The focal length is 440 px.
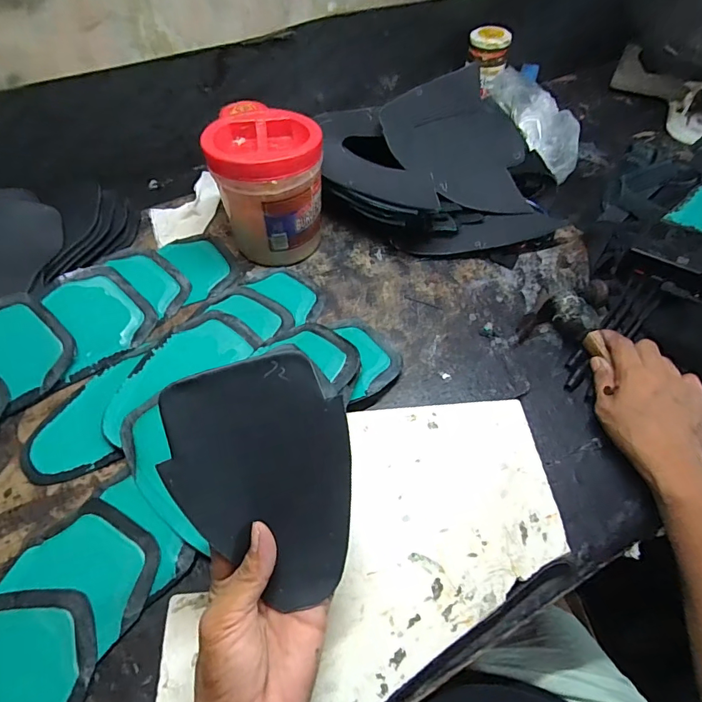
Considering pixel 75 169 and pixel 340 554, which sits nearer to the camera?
pixel 340 554

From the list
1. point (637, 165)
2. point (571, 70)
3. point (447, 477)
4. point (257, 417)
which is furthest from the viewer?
point (571, 70)

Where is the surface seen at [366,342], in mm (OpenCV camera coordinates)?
(16, -9, 452)

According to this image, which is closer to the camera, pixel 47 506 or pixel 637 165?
pixel 47 506

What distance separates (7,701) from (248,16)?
692 millimetres

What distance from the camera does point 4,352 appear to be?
0.429 meters

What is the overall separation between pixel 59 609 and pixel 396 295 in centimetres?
41.1

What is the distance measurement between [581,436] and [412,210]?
0.285 meters

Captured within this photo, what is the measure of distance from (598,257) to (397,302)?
245 millimetres

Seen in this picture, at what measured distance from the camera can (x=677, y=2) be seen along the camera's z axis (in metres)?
0.757

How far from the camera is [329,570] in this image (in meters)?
0.269

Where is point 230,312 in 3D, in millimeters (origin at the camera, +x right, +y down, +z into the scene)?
(-130, -42, 472)

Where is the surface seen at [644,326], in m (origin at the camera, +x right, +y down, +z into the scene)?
(0.313, -0.026, 0.465)

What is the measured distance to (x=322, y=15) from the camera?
56.7cm

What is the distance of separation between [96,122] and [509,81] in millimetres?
581

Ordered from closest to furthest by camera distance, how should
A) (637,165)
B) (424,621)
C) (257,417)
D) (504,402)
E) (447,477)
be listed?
1. (257,417)
2. (424,621)
3. (447,477)
4. (504,402)
5. (637,165)

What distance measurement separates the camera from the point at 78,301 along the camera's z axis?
46.0cm

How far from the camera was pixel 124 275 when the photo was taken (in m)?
0.490

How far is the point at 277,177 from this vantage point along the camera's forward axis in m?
0.428

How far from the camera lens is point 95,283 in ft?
1.564

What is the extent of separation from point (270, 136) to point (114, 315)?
25.9 centimetres

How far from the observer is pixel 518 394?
432 millimetres
